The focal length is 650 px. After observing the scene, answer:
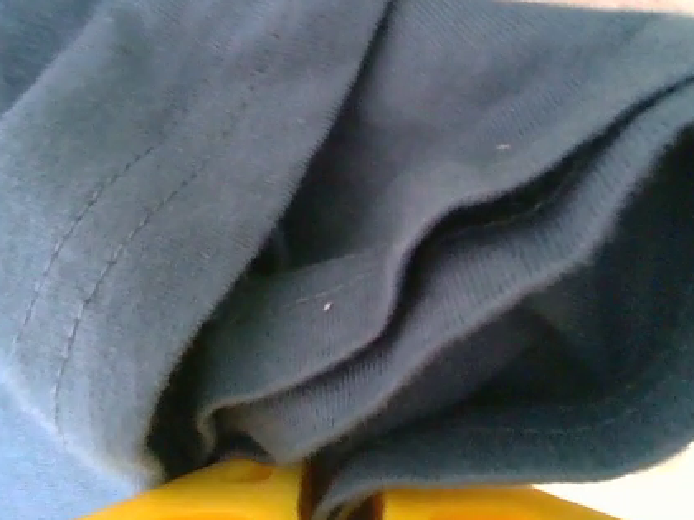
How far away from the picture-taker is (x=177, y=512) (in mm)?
71

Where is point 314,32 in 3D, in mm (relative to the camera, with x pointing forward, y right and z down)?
(85, -4, -31)

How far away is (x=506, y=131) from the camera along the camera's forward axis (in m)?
0.074

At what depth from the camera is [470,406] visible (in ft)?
0.271

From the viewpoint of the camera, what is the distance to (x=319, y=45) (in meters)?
0.085

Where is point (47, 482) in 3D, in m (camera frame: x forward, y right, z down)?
(0.141, -0.065, 0.049)

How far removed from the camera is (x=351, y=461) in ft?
0.251

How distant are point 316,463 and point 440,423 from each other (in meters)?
0.016

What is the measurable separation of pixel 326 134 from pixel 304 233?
0.014m

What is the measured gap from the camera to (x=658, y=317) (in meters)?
0.079

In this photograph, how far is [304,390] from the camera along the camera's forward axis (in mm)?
76

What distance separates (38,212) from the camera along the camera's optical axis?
0.078 meters

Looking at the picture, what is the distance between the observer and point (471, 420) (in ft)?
0.258

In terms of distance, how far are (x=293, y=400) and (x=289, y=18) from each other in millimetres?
50

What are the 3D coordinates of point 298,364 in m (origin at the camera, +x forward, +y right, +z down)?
(0.074, -0.006, 0.012)

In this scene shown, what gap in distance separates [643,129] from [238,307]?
50 mm

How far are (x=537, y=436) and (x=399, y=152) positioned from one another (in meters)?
0.038

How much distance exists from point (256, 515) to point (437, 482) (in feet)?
0.064
